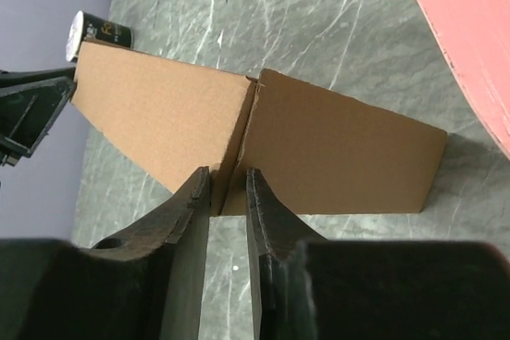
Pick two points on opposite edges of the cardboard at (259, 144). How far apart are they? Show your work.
Physical size ≈ 25.9 cm
Edge pixels: (87, 118), (435, 172)
Apparent size = sqrt((435 - 87)^2 + (172 - 118)^2) = 352 px
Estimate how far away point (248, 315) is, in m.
0.373
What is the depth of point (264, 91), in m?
0.143
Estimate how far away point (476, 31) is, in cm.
7.5
